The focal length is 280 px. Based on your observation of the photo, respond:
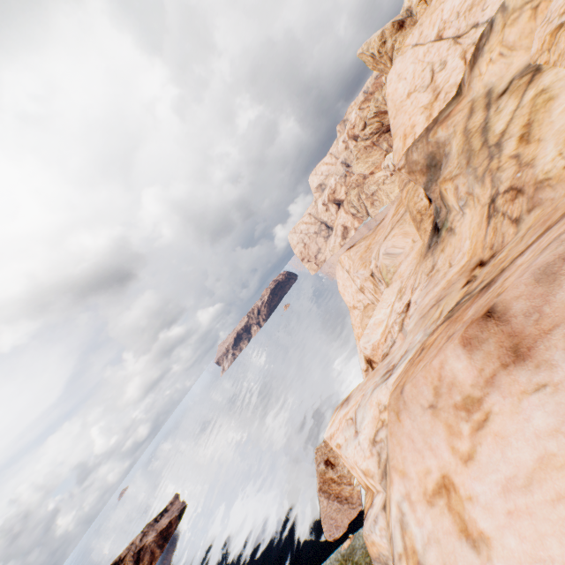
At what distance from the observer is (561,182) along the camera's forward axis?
6.05 metres

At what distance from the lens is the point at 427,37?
20984 mm

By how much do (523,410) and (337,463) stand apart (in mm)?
45457

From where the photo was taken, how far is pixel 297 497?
4434 centimetres

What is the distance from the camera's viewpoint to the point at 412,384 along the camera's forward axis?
169 inches

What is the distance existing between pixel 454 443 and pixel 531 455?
100cm

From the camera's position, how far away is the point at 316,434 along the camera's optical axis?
170 feet

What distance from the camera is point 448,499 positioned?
3.19 meters

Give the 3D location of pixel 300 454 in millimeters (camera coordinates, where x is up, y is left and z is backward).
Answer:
(-31587, -3329, -51969)

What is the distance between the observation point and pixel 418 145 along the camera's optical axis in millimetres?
14641

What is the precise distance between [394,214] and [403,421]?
71.0 feet

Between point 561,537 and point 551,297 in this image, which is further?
point 551,297

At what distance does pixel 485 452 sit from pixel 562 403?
0.95m

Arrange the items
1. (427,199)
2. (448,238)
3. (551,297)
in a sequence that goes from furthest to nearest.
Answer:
(427,199) → (448,238) → (551,297)

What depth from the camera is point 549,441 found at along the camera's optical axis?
2.37 meters

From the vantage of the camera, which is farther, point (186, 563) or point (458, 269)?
point (186, 563)

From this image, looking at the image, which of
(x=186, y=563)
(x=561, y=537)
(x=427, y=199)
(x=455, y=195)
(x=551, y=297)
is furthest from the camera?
(x=186, y=563)

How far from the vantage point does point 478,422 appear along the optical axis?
10.3ft

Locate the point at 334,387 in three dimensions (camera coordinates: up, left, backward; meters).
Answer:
(-21.52, -10.53, -57.62)

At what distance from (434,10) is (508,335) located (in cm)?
2830

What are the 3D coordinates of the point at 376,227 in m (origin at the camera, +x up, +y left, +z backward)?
(5.97, -10.17, -30.56)

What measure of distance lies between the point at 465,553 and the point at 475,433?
1098 millimetres

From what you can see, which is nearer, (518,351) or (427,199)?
(518,351)
